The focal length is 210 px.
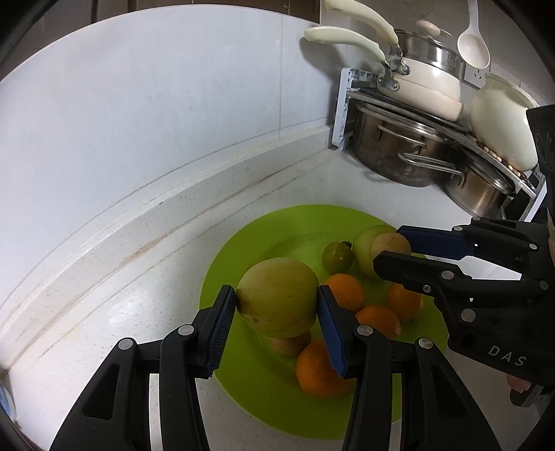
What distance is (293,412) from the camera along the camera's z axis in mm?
102

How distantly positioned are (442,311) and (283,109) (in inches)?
12.21

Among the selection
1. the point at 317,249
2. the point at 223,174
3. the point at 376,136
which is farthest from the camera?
the point at 376,136

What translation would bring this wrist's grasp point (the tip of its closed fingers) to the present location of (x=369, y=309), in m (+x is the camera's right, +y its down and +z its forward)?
(0.067, 0.018, 0.004)

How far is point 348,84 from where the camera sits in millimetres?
282

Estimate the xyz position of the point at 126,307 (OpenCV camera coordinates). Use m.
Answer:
(-0.147, 0.071, 0.163)

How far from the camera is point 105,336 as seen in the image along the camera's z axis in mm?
138

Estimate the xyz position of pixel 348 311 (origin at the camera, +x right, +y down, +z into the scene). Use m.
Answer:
(0.035, 0.036, 0.091)

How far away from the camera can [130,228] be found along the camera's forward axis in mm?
186

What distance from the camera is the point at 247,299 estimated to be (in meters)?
0.109

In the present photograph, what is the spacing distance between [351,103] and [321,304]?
368 millimetres

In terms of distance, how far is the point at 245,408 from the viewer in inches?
3.98

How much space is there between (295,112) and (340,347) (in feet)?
1.085

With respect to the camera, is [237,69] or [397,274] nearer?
[397,274]

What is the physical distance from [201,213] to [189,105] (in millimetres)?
132

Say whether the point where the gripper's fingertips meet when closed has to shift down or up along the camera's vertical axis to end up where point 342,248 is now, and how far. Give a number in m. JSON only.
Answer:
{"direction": "up", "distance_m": 0.023}

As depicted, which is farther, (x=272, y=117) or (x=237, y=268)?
(x=272, y=117)

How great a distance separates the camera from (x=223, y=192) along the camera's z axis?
264 mm

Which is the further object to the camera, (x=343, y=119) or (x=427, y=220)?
(x=343, y=119)

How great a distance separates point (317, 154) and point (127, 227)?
335 millimetres

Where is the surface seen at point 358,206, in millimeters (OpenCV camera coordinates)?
(112, -39, 270)

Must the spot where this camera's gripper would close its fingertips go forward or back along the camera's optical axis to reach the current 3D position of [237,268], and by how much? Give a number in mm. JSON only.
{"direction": "forward", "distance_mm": 52}

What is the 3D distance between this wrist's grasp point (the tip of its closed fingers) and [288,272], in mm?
25

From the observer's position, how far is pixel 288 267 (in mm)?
114

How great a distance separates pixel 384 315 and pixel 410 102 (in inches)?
12.76

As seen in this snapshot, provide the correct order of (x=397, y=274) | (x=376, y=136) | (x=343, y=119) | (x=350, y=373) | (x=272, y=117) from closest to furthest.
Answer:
(x=350, y=373)
(x=397, y=274)
(x=272, y=117)
(x=376, y=136)
(x=343, y=119)

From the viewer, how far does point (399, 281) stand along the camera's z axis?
0.105m
